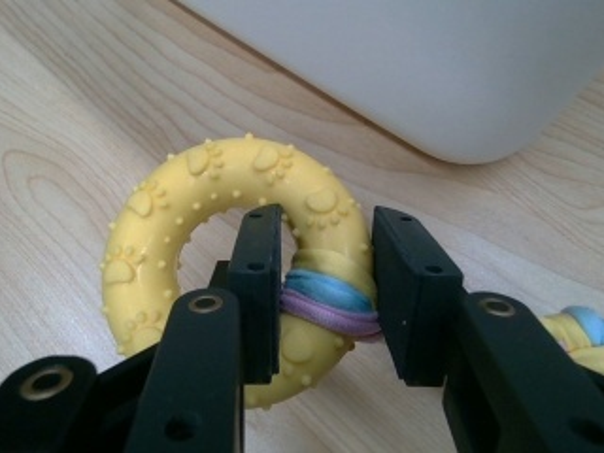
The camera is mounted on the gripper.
estimated depth of point 484,268: 165 mm
estimated depth of point 546,150: 184 mm
estimated depth of point 89,133: 196 mm
estimated depth of point 314,404: 149 mm
estimated depth of point 272,319: 78 mm
